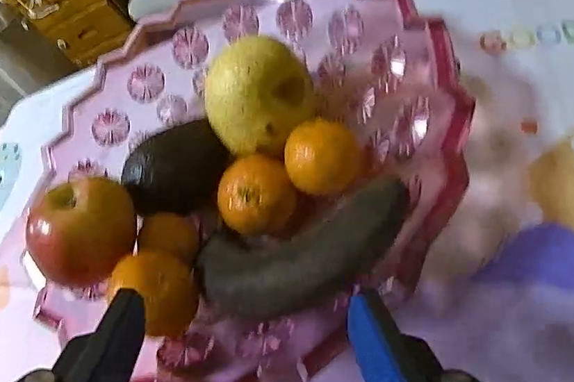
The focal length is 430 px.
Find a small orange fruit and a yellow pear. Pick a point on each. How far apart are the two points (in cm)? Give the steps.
Small orange fruit: at (323, 151), depth ≈ 21.1 cm
Yellow pear: at (258, 85), depth ≈ 22.3 cm
Difference in the image plane ≈ 4.9 cm
Depth difference = 22.3 − 21.1 = 1.2 cm
Straight-line distance = √(difference in the image plane² + depth difference²) = √(4.9² + 1.2²) = 5.0 cm
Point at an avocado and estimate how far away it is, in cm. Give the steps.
Position in the image: (173, 173)
Edge pixels: (157, 134), (197, 208)
Size in pixels = √((197 − 157)² + (208 − 134)²) = 84 px
Actual size ≈ 5.2 cm
Distance = focal length × actual size ÷ size in pixels = 430 × 5.2 ÷ 84 = 26.6 cm
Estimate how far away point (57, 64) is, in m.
1.47
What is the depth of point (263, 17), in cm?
28.4
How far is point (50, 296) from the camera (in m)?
0.22
